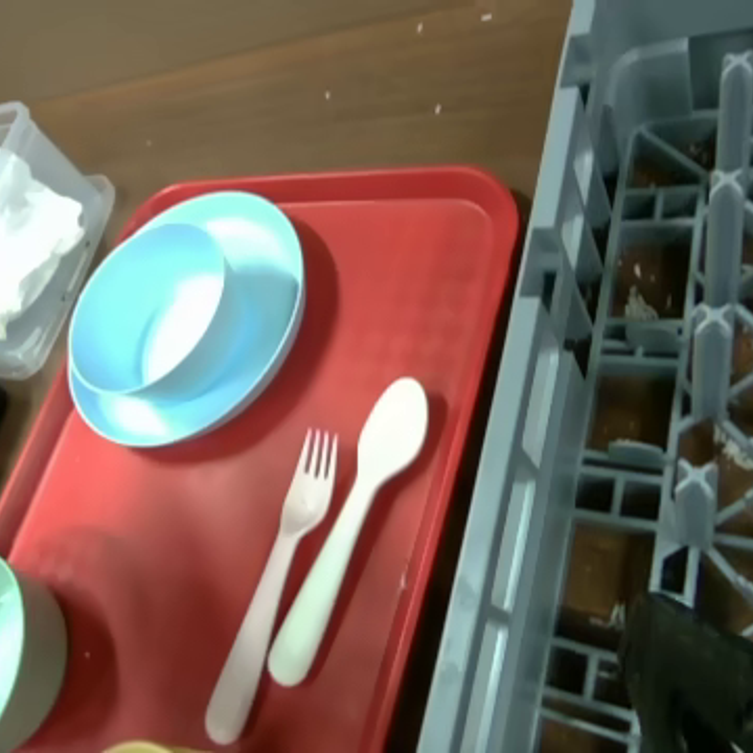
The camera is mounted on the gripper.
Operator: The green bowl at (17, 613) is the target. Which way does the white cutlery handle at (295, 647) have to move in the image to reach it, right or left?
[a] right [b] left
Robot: b
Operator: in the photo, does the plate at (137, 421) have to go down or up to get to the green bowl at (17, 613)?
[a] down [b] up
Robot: a
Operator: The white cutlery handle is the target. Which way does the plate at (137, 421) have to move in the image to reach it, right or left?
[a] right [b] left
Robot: a
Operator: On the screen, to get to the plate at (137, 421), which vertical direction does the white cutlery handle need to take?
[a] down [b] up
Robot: b
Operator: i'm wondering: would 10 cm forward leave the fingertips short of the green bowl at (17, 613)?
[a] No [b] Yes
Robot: b
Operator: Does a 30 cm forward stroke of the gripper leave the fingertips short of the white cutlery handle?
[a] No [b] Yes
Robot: a
